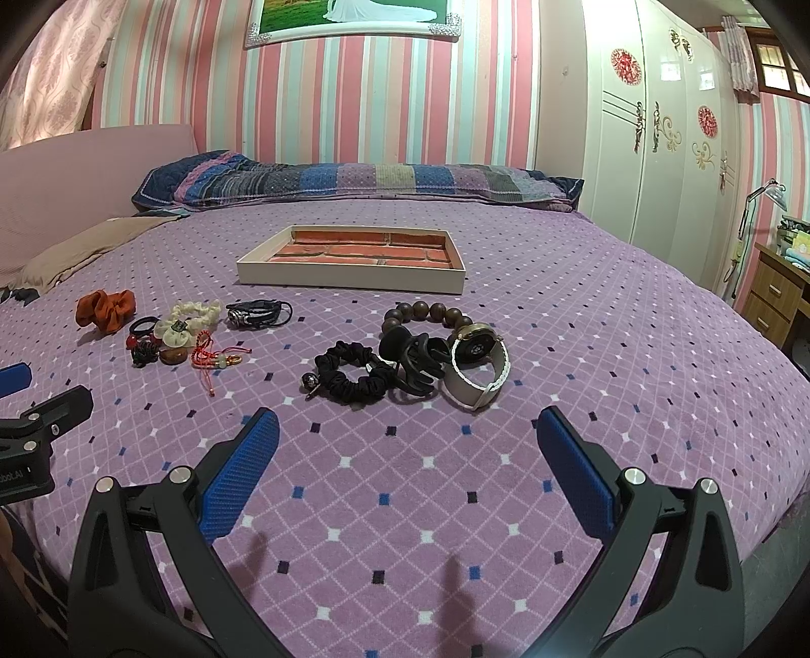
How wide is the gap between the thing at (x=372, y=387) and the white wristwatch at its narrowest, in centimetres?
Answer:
Roughly 3.9 centimetres.
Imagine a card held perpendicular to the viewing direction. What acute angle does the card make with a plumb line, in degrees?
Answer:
Roughly 37 deg.
